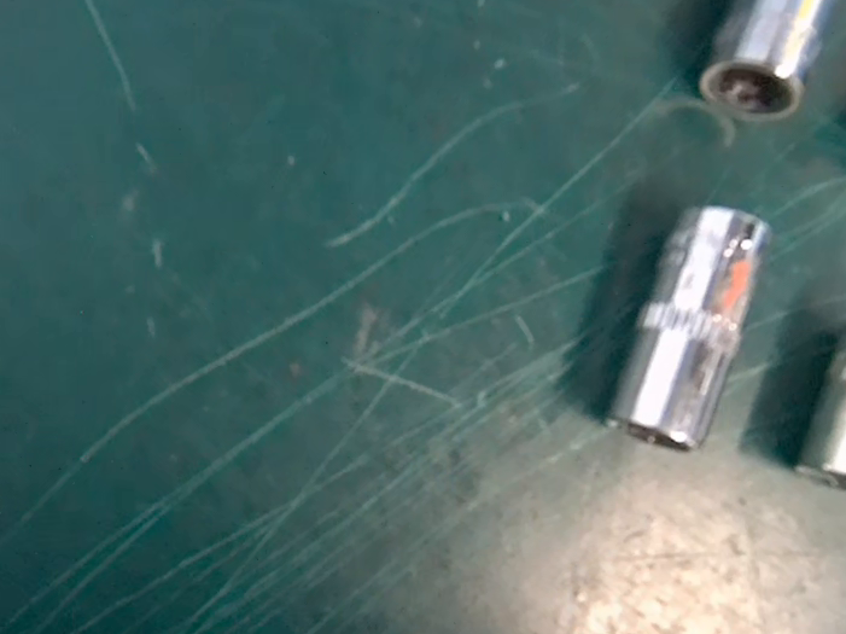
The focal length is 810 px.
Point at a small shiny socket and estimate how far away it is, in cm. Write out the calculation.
Location: (688, 327)
Endpoints: (655, 442), (725, 207)
Size in pixels = sqrt((725 - 655)^2 + (442 - 207)^2) = 245 px
Real size: about 2.8 cm
Depth = focal length * real size / size in pixels = 810 * 2.8 / 245 = 9.3 cm
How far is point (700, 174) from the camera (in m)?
0.099
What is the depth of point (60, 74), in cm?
8.7
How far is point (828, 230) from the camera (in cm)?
10.2
